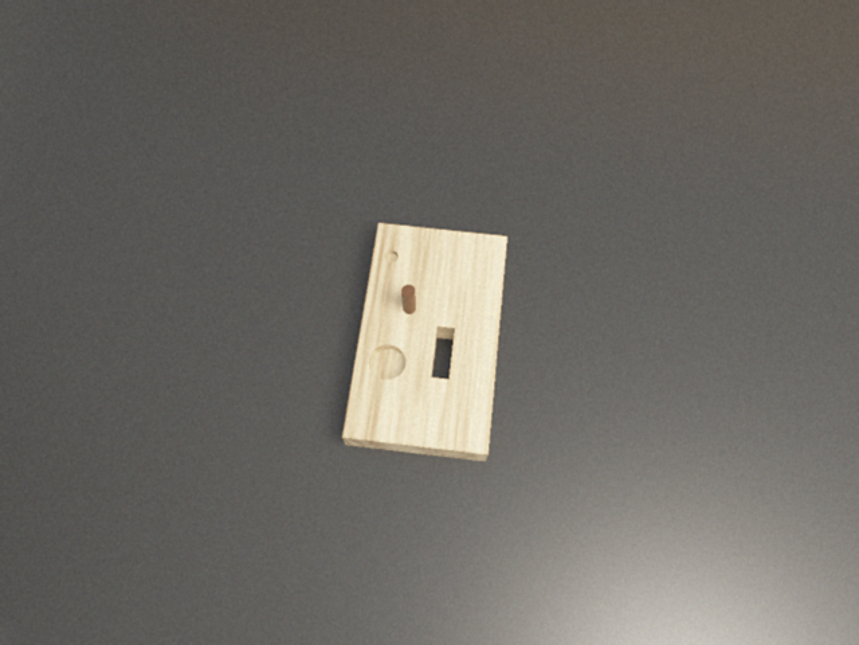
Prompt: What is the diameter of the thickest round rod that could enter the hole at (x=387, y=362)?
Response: 1.6 cm

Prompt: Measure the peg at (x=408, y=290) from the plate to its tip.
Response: 1.8 cm

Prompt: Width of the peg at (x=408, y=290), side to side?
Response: 0.6 cm

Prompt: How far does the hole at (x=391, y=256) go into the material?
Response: 0.3 cm

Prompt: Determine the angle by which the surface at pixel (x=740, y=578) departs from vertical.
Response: 90 degrees

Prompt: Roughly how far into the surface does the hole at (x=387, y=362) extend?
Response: 0.6 cm

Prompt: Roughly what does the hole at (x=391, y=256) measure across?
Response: 0.6 cm

